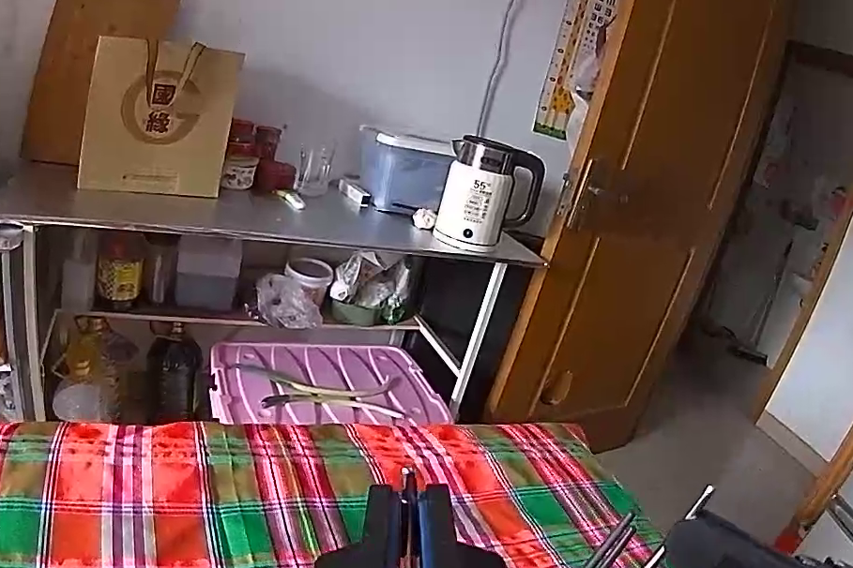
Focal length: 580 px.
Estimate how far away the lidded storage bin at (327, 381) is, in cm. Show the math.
Physical size ~ 54.3 cm
Edges: (212, 381), (430, 386)
Size in pixels = sqrt((430 - 212)**2 + (386 - 381)**2) = 218 px
Distance from the camera = focal length * physical size / size in pixels = 580 * 54.3 / 218 = 144.5 cm
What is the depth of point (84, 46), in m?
1.04
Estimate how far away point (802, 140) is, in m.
2.84
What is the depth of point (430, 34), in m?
1.39
